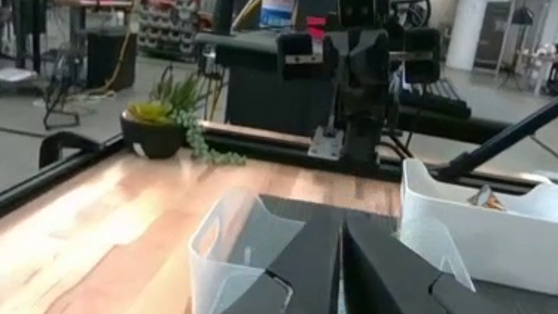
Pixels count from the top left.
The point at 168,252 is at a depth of 50.5 centimetres.
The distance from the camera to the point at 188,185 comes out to 64.3 centimetres.
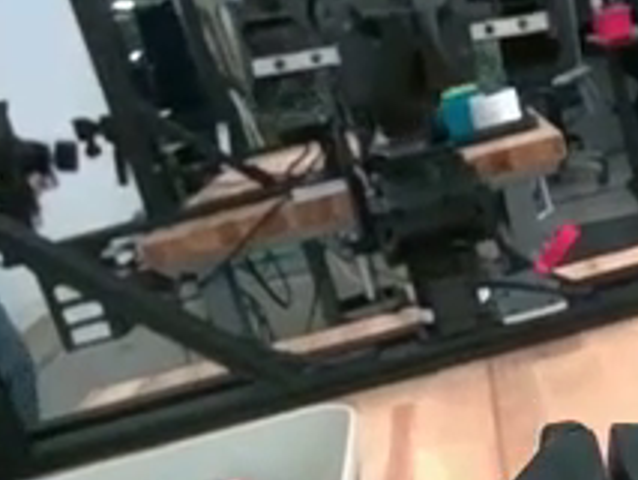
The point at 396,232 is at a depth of 71.4 centimetres.
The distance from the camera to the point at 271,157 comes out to 212.4 centimetres.
